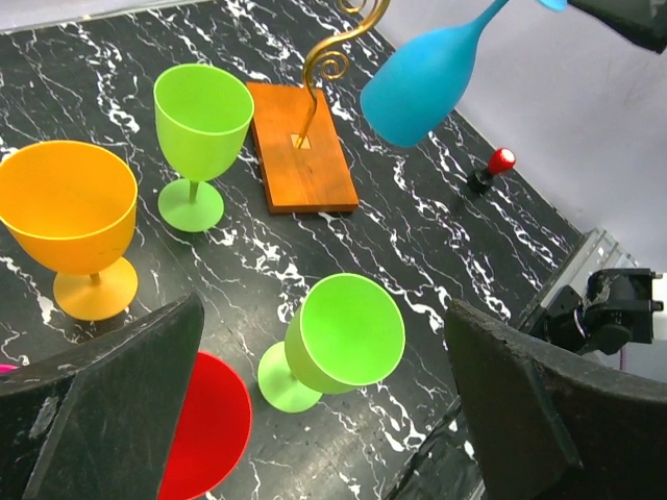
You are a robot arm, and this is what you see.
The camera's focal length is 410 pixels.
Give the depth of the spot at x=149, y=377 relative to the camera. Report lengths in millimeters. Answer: 106 mm
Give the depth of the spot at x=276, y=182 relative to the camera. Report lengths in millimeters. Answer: 516 mm
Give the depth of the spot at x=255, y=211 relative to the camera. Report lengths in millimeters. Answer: 510 mm
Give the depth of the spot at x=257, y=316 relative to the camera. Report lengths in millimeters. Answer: 448 mm
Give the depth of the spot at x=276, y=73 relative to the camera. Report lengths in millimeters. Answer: 644 mm
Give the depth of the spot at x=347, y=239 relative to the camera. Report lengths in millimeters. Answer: 539 mm
